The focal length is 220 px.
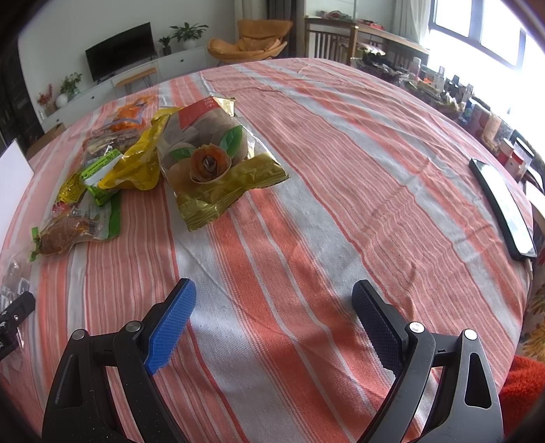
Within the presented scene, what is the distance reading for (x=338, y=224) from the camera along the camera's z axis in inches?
6.19

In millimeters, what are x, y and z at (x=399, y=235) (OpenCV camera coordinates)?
(99, 10, 149)

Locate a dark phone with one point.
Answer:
(501, 202)

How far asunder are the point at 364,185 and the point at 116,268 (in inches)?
8.69

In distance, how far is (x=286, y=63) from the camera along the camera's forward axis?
1.658 feet

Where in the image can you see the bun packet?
(68, 230)

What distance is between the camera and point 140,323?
0.225ft

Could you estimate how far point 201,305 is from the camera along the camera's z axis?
120mm

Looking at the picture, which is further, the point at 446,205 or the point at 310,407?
the point at 446,205

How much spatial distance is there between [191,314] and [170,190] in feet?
0.380

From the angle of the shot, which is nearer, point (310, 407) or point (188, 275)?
point (310, 407)

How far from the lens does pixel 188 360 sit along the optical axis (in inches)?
3.86

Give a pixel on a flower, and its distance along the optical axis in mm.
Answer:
(211, 160), 123 mm

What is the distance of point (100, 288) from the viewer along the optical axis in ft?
0.404

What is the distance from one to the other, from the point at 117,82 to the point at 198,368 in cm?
294.7

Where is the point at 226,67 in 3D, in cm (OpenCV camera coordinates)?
(-12.6, -42.9, 48.4)

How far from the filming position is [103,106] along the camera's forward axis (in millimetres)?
405

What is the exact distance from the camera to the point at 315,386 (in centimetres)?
8.9

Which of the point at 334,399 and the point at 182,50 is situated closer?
the point at 334,399

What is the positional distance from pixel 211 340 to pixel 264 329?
3.1 cm
